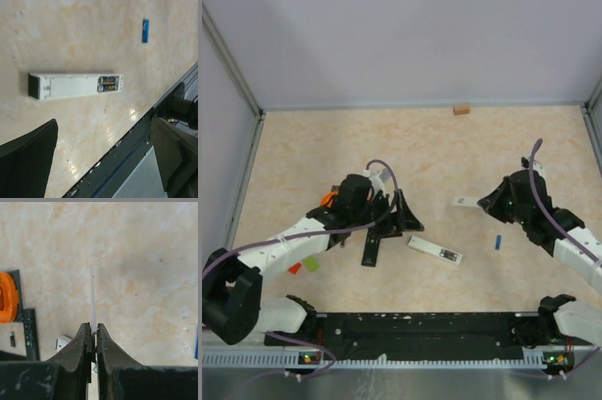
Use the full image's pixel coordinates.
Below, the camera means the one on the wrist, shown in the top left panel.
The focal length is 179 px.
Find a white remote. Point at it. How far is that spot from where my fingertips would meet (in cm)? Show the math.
Where the fingertips would meet: pixel (106, 122), depth ≈ 14.9 cm
White remote: pixel (69, 86), depth ≈ 21.7 cm
Ahead = object depth − fingertip depth = 21.7 − 14.9 = 6.8 cm
Right of the fingertips ≈ -4.5 cm
Down from the fingertips ≈ -3.4 cm
Distance = √(ahead² + right² + down²) = √(6.8² + (-4.5)² + (-3.4)²) = 8.8 cm
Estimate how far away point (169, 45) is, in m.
0.45
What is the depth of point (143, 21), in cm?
33.8
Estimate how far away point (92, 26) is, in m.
0.25
